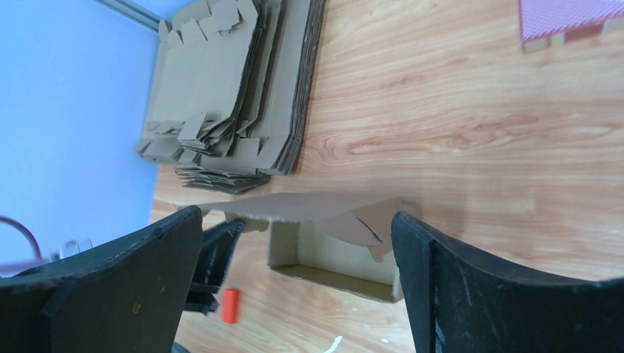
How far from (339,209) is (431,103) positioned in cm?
20.1

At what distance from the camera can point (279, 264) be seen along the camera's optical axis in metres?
0.421

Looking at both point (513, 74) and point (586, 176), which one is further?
point (513, 74)

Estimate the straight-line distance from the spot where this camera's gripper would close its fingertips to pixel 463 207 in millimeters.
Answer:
237

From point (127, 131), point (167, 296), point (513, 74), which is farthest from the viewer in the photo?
point (127, 131)

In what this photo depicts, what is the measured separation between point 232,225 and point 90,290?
11.83 inches

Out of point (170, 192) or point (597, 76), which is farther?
point (170, 192)

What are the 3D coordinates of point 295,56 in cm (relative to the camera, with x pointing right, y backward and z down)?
(-2.0, -47.4, -17.8)

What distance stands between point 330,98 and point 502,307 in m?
0.420

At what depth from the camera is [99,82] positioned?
29.03 inches

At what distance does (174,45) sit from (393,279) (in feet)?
2.195

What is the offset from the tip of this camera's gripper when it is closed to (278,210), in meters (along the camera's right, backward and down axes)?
(-0.019, -0.106, 0.011)

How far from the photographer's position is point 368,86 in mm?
421

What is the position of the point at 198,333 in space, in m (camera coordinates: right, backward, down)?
(-0.198, -0.561, 0.284)

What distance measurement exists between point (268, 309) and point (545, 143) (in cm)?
40.0

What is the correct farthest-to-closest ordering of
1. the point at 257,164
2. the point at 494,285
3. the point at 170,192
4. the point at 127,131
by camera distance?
the point at 127,131 > the point at 170,192 > the point at 257,164 > the point at 494,285

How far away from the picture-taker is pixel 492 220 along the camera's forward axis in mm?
302

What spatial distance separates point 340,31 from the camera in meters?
0.470

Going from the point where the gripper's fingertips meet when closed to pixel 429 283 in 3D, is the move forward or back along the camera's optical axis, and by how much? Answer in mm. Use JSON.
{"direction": "back", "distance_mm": 48}

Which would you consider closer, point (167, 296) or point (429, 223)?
point (167, 296)

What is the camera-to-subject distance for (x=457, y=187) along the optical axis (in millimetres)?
328

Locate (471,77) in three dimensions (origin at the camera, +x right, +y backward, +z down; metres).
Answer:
(0.175, -0.338, -0.105)

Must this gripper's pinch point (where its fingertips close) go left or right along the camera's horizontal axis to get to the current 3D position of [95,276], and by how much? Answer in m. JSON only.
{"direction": "left", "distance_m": 0.044}

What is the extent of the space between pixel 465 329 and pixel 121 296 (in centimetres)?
9.0

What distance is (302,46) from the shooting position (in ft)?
1.528

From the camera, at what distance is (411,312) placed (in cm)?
11.8

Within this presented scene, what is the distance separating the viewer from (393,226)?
5.69 inches
